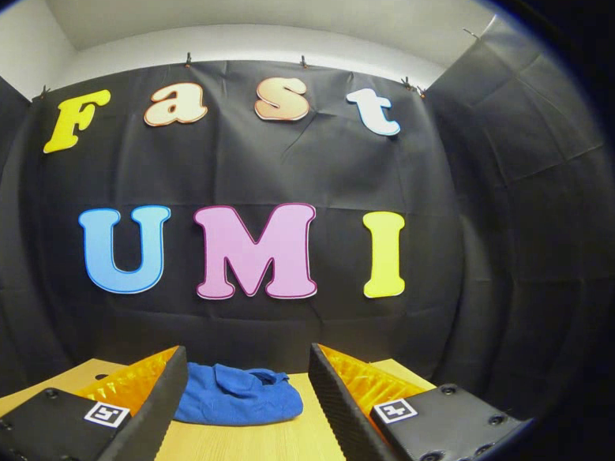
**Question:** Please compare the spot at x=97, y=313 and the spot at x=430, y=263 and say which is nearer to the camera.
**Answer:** the spot at x=97, y=313

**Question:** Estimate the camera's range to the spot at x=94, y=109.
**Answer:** 623 mm

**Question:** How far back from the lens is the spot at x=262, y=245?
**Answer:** 716 mm

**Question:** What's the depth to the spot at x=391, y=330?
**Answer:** 792 mm

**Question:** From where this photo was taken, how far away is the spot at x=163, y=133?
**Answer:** 690 mm

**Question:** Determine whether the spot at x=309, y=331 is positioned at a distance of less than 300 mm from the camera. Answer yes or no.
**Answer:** no

